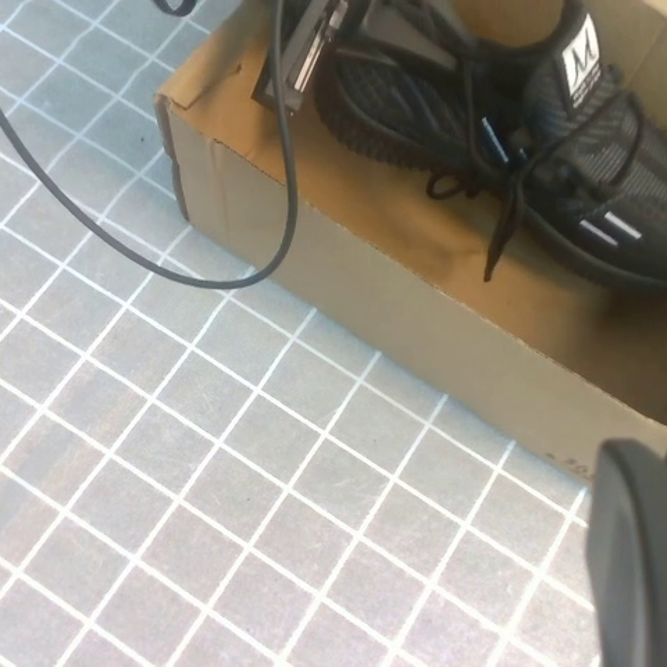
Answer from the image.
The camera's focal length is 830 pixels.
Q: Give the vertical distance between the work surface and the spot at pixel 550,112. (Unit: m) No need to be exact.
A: 0.14
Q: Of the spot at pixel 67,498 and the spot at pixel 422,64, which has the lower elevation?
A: spot at pixel 67,498
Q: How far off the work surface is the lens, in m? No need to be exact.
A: 0.48
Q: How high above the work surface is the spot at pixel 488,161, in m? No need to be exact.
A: 0.09
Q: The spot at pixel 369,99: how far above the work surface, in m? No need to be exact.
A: 0.09
